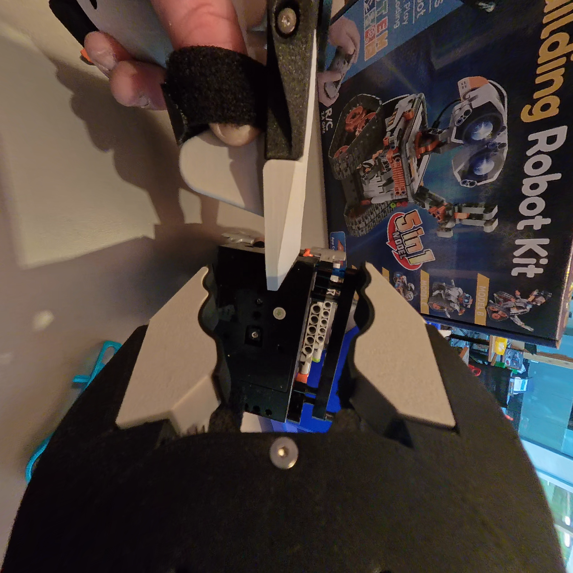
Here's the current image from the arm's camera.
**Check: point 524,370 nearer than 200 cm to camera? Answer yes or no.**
No.

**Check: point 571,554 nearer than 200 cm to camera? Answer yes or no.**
No.

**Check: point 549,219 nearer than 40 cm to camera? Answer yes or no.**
Yes.

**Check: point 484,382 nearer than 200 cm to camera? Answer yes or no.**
No.

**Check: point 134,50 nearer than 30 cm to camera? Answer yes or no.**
Yes.

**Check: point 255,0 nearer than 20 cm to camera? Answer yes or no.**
Yes.

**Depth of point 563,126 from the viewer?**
15.8 cm.

